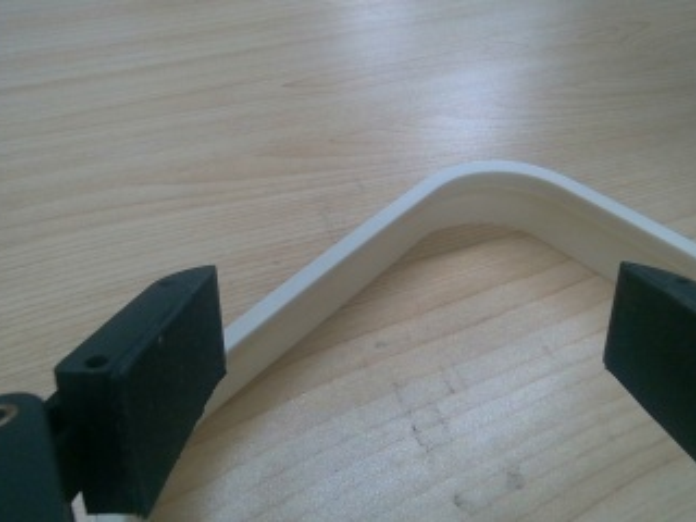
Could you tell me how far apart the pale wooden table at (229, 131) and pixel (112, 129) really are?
about 57 millimeters
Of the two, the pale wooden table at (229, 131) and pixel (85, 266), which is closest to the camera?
pixel (85, 266)
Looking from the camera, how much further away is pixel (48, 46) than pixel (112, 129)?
about 50 millimeters
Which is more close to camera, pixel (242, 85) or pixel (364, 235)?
pixel (364, 235)
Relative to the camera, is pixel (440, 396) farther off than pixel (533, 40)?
no
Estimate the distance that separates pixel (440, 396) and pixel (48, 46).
about 300 millimeters
